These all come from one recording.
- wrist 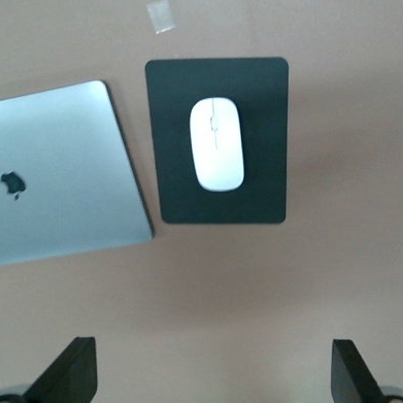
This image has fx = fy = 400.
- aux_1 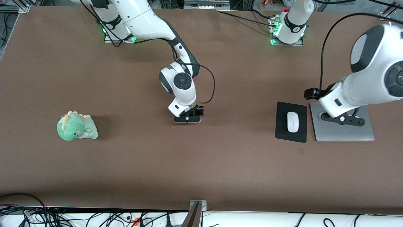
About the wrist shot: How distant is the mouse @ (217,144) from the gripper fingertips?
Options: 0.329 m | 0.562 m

0.329 m

